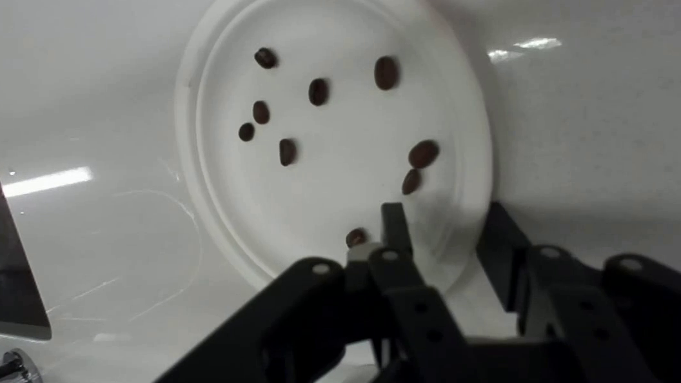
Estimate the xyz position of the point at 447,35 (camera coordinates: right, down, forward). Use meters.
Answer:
(0.036, -0.052, 0.156)

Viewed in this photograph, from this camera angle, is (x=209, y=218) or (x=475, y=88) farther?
(x=209, y=218)

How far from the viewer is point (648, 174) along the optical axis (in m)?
0.140

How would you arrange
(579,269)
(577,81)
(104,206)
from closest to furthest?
(579,269) < (577,81) < (104,206)

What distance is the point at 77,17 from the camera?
27.1 cm

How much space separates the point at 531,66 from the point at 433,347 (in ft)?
0.339

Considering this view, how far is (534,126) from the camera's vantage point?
15.3cm

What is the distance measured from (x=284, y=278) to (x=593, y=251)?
0.342 feet

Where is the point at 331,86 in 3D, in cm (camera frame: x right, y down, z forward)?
(-0.4, -4.1, 18.5)

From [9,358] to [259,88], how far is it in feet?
1.338

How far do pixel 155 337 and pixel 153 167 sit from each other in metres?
0.120

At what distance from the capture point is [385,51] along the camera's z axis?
0.553 feet

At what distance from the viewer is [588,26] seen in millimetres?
138

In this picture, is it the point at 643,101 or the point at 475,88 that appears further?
the point at 475,88

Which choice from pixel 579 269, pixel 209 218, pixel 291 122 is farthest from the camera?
pixel 209 218

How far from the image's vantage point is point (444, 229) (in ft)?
0.570

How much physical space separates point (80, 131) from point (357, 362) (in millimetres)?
221

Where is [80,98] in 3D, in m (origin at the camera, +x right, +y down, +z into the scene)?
(-0.157, -0.057, 0.290)

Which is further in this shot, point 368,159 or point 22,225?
point 22,225

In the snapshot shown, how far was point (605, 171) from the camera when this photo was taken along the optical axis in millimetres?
146

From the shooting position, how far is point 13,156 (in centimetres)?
35.6

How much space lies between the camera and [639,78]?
13.5 cm

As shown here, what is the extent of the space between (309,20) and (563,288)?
132 millimetres
